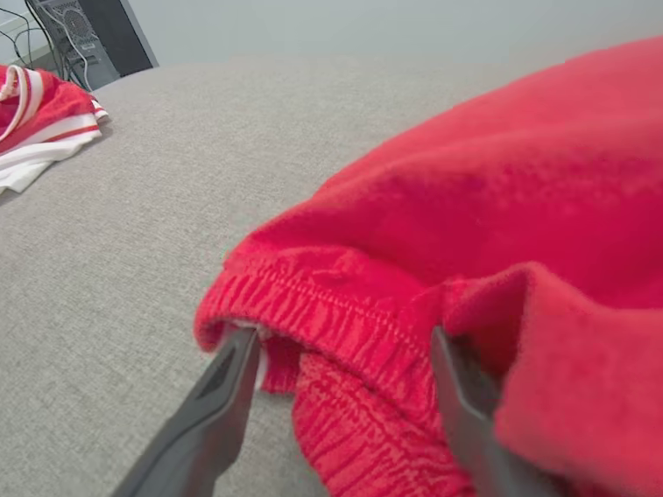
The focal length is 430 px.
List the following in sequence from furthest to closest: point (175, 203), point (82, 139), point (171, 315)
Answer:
1. point (82, 139)
2. point (175, 203)
3. point (171, 315)

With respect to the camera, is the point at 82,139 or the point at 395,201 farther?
the point at 82,139

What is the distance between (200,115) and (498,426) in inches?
11.84

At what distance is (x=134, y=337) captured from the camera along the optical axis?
0.157 meters

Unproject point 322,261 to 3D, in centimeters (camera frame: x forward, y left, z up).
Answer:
(11.5, 0.3, -0.4)

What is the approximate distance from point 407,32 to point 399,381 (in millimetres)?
610

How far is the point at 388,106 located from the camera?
10.05 inches

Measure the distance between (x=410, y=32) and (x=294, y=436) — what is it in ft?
1.998

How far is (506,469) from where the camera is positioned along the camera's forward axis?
65 millimetres

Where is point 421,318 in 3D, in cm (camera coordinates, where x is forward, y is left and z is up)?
(10.5, -2.2, -1.7)

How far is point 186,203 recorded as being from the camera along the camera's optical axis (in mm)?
219

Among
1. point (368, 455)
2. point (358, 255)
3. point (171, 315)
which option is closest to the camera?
point (368, 455)

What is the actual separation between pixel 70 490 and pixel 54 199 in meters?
0.198

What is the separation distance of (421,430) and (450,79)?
0.238m

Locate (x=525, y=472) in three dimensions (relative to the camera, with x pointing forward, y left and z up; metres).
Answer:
(0.063, -0.030, -0.035)

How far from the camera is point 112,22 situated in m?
1.543

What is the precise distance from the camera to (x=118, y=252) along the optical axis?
0.201 metres

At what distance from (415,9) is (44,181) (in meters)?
0.490

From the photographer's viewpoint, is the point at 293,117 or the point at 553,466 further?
the point at 293,117

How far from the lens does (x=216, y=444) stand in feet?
0.248

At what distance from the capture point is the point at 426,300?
106mm

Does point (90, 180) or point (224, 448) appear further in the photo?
point (90, 180)

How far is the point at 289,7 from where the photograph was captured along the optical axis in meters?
0.681
